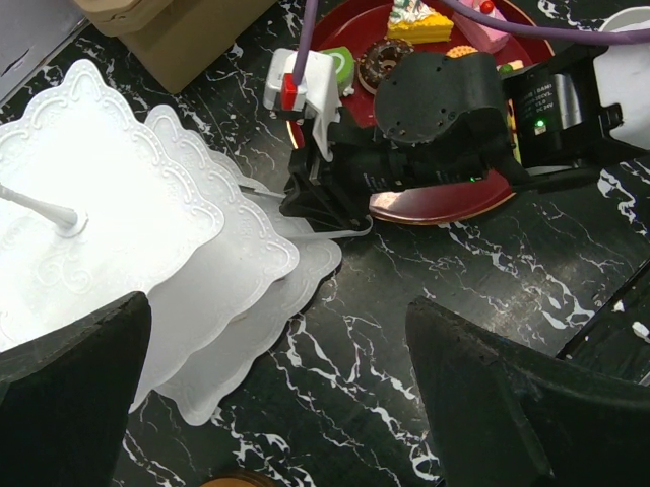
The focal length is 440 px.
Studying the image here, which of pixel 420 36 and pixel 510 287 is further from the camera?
pixel 420 36

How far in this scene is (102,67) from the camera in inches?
22.11

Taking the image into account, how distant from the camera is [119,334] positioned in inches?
4.54

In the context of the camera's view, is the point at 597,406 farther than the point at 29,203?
No

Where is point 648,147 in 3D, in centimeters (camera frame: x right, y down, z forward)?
(18.7, -5.6, 27.1)

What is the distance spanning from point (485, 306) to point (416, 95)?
286 millimetres

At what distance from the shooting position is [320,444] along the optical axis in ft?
1.500

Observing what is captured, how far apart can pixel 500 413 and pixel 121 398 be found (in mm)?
96

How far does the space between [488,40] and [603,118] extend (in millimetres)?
285

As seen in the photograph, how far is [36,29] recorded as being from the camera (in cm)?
55.7

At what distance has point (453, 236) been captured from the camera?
495 mm

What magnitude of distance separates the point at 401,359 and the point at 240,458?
0.660 ft

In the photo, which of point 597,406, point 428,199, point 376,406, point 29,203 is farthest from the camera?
point 428,199

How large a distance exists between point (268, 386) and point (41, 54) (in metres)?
0.541

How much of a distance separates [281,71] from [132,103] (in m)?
0.341

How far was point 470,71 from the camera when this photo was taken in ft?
0.850

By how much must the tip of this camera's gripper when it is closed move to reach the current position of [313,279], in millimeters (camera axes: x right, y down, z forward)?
(3, 20, 334)

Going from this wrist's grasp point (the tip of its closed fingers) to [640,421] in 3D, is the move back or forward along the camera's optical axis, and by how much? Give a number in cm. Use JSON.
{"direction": "back", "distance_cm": 9.3}

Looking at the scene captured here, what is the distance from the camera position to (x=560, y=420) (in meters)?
0.070

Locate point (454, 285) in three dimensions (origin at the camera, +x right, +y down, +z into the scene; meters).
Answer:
(0.138, 0.045, 0.485)

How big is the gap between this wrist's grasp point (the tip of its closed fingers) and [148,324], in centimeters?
4.3

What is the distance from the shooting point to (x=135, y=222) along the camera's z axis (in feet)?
0.798

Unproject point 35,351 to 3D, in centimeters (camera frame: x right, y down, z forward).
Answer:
(-6.1, 2.3, 8.6)

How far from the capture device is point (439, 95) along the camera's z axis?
262 mm

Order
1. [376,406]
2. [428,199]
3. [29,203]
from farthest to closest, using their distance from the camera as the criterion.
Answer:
[428,199], [376,406], [29,203]

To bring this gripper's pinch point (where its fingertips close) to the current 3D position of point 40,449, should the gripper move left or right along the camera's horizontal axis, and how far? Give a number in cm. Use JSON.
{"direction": "left", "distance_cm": 3.7}

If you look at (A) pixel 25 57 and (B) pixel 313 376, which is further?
(A) pixel 25 57
